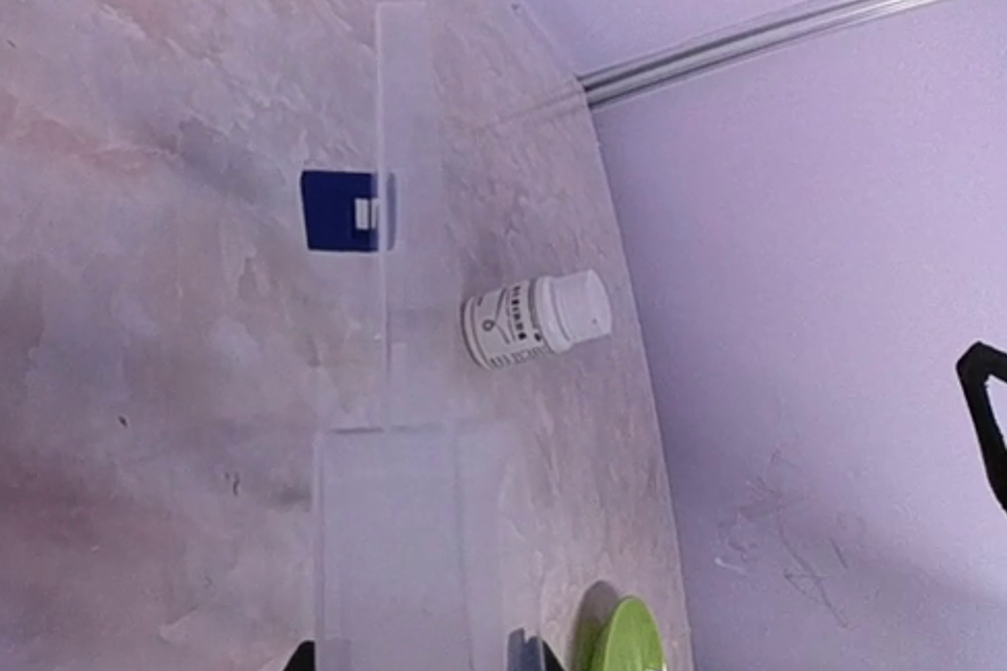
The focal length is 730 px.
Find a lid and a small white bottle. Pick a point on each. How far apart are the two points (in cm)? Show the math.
Lid: at (582, 304), depth ≈ 29.4 cm
Small white bottle: at (537, 316), depth ≈ 30.0 cm
Gap in the image plane ≈ 1.9 cm
Depth gap = 30.0 − 29.4 = 0.6 cm
Total distance = √(gap in the image plane² + depth gap²) = √(1.9² + 0.6²) = 2.0 cm
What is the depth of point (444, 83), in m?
0.382
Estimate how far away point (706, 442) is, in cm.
69.4
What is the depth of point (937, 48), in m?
0.623
